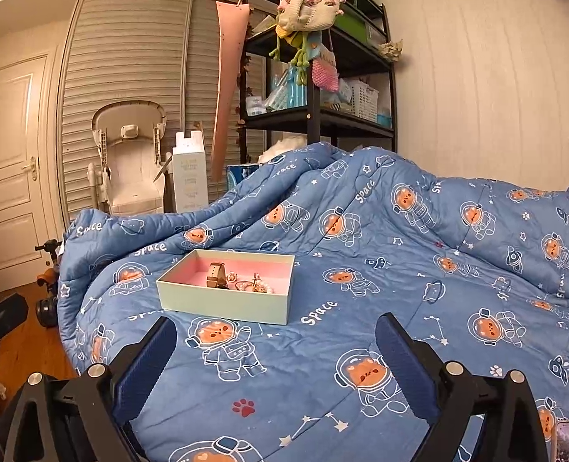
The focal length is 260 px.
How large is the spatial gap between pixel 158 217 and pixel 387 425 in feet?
1.92

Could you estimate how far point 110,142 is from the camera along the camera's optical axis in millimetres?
1179

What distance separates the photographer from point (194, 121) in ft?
5.41

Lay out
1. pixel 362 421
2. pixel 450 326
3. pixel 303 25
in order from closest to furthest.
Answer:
1. pixel 362 421
2. pixel 450 326
3. pixel 303 25

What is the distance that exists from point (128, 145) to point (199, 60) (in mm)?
850

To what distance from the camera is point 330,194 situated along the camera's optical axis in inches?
23.97

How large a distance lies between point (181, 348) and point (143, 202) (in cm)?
124.4

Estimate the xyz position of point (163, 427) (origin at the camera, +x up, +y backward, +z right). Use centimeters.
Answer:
(-17.8, -16.1, -11.0)

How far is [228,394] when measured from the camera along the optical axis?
0.21 m

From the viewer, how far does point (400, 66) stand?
124.0cm

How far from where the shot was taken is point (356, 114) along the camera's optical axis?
1160mm

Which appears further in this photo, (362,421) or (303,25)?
(303,25)

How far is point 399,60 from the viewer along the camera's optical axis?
122.5 cm

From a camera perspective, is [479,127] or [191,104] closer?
[479,127]

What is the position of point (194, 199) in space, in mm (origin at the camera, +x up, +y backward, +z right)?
(111, -835, -306)

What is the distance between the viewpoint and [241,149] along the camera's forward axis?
1.26 metres

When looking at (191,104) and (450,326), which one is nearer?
(450,326)

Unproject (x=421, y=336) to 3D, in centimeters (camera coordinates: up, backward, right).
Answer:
(-14.6, -30.1, 19.5)

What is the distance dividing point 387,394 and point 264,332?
177mm

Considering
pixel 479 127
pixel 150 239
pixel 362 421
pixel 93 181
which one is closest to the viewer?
pixel 362 421

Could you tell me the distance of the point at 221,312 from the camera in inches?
13.54

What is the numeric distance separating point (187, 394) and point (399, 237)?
554 mm

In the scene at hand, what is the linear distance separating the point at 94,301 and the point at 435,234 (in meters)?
0.76
